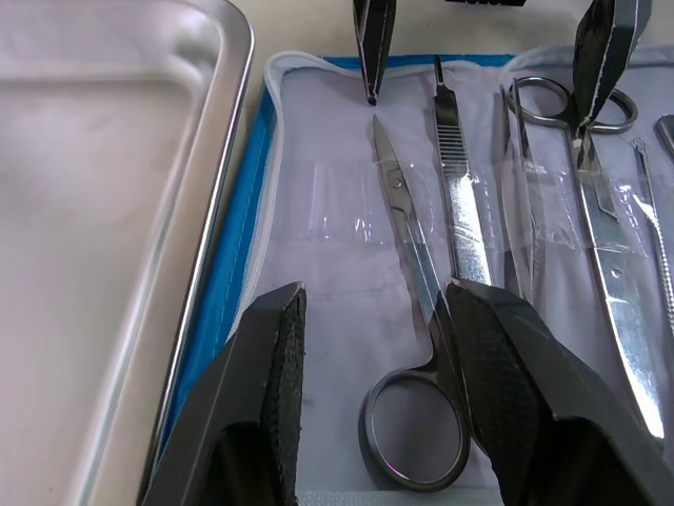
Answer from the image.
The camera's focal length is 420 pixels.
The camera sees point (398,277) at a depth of 0.12 m.
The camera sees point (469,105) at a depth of 0.16 m.
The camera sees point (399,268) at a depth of 0.12 m.
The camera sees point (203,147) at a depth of 0.13 m.
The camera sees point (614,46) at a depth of 0.13 m.
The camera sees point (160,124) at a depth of 0.17 m.
